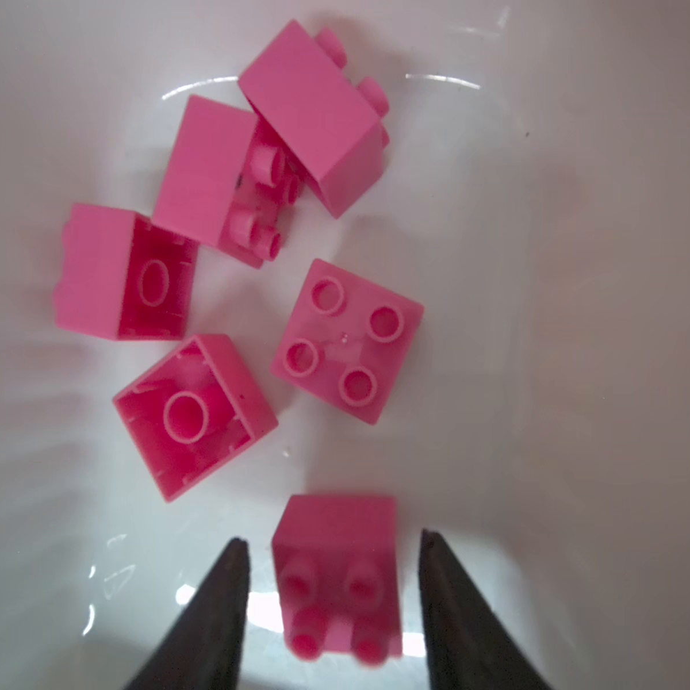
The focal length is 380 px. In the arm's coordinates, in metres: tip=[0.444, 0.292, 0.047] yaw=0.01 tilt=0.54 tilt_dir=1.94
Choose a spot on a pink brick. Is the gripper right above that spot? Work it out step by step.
Pink brick: pixel (336, 549)
Spot straight below the gripper: (324, 557)
Gap right in the picture ≈ 0.004 m
Gap up in the picture ≈ 0.006 m
Picture right, in the arm's axes = (cos(yaw), sin(yaw)) = (cos(0.01), sin(0.01)) = (1.000, 0.010)
Picture up, in the arm's axes = (-sin(yaw), cos(yaw)) = (-0.010, 1.000)
Move = gap right · picture right + gap up · picture up = 0.004 · (1.000, 0.010) + 0.006 · (-0.010, 1.000) = (0.004, 0.006) m
Target = tip + move = (0.444, 0.292) + (0.004, 0.006) = (0.448, 0.298) m
Distance to move = √(0.004² + 0.006²) = 0.007 m
Lined up (within 0.02 m)? 0.007 < 0.02, so yes
